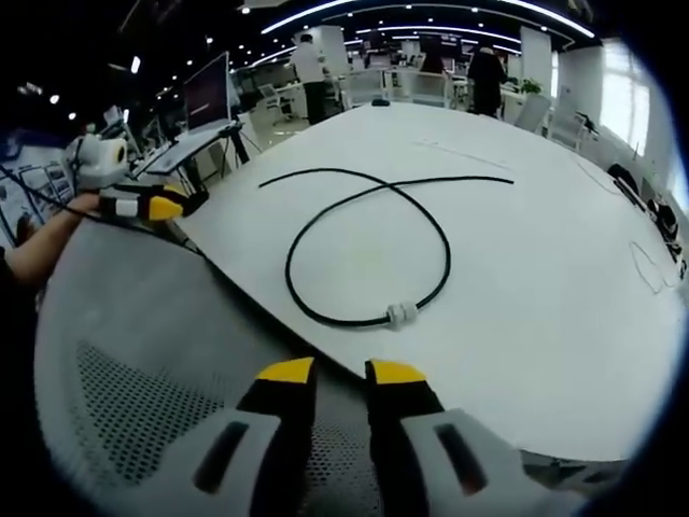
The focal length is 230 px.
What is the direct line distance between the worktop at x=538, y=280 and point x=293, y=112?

517.8 cm

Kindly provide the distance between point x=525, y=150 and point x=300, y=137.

80.1 cm

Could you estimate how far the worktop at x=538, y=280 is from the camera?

23.5 cm

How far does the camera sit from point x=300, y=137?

72.2 cm

